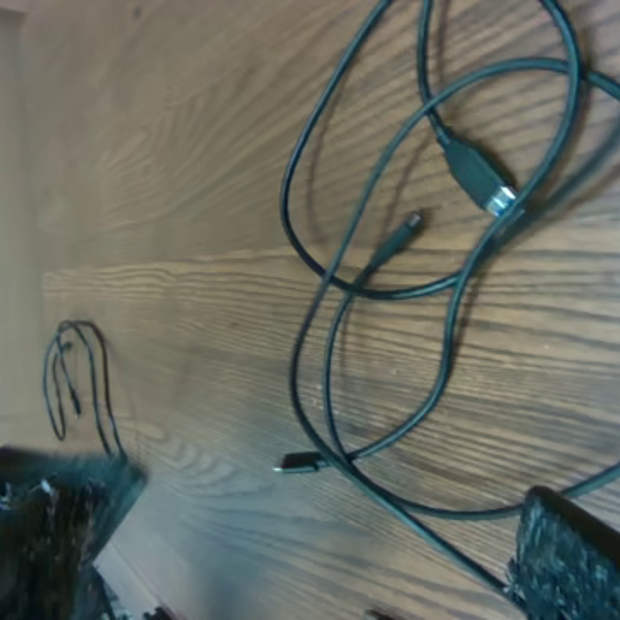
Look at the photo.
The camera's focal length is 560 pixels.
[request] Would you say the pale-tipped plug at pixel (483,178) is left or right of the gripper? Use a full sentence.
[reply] Compared with the jaws, the pale-tipped plug at pixel (483,178) is off to the right.
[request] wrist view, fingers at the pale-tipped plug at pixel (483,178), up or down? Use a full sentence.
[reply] In this camera frame, the fingers aim at the pale-tipped plug at pixel (483,178) once they move up.
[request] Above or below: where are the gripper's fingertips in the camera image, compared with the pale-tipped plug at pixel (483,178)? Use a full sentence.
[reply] In the camera image, the gripper's fingertips are below the pale-tipped plug at pixel (483,178).
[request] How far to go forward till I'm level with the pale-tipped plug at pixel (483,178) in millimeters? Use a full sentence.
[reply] The forward distance from the fingertips along the gripper's axis to the pale-tipped plug at pixel (483,178) is 156 mm.
